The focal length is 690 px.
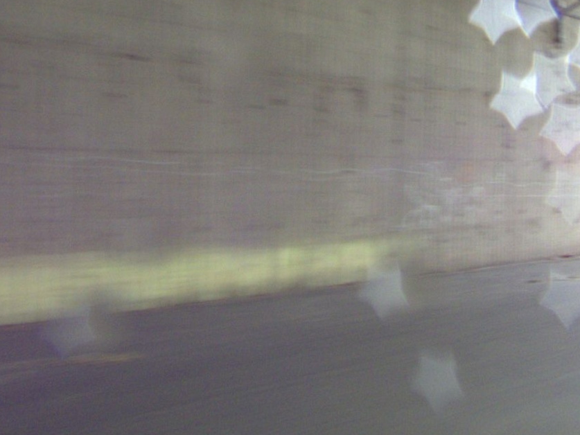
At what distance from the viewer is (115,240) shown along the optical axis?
6.31m

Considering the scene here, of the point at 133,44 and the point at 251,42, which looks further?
the point at 251,42

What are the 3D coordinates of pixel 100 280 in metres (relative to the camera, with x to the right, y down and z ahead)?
(-1.69, 0.54, 6.28)

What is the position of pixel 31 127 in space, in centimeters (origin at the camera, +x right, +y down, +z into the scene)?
(-216, -73, 582)

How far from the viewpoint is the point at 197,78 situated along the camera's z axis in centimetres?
673

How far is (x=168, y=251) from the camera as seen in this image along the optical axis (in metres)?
6.66

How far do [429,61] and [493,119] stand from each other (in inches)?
61.1

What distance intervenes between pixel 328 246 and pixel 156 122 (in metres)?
2.52

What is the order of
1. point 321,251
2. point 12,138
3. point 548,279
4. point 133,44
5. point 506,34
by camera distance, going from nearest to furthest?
point 12,138
point 133,44
point 321,251
point 548,279
point 506,34

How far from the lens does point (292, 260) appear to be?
7.60 m

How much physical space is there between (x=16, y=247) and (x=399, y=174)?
183 inches

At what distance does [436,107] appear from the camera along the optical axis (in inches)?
352

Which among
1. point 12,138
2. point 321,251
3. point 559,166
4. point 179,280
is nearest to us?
point 12,138

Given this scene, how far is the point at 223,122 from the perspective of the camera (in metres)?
6.97

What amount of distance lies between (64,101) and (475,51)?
5.82 m

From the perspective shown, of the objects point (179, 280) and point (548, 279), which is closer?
point (179, 280)

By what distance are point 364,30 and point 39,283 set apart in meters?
4.55

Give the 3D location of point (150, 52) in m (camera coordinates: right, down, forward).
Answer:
(-1.30, -1.48, 6.40)

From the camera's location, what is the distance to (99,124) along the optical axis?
20.2 ft

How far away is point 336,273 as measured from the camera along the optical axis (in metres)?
8.03

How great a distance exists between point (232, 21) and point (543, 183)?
602cm

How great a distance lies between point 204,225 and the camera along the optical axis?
6862mm

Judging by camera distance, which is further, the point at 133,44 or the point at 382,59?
the point at 382,59
